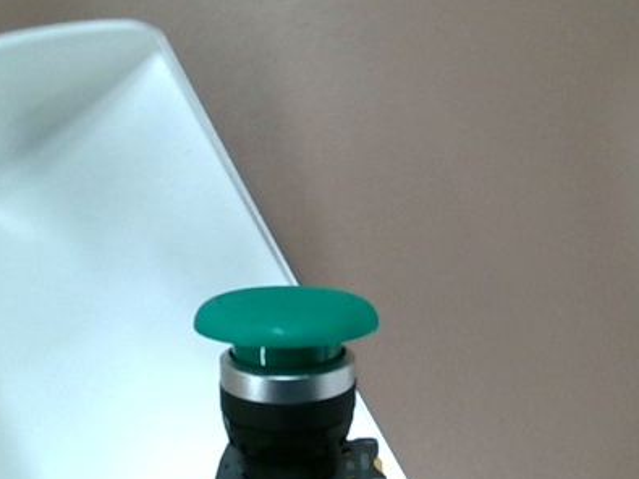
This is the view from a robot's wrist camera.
Prompt: How long is the green-capped button at (298, 327), as best you can tell?
Response: 0.038 m

Prompt: What depth does the camera see the green-capped button at (298, 327) at?
Response: 0.125 m

